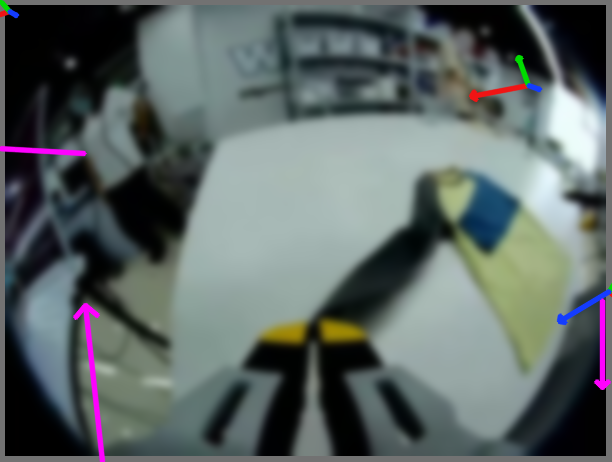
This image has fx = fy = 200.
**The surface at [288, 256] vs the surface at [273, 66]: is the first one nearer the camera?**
yep

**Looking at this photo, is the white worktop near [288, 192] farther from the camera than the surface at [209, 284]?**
yep

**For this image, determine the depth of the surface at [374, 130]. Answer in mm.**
Approximately 675mm.

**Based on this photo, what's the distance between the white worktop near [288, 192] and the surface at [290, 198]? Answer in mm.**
I'd say 18mm.

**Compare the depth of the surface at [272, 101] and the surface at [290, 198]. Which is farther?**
The surface at [272, 101], it's more distant.

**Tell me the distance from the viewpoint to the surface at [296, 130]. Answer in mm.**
Its depth is about 748mm.

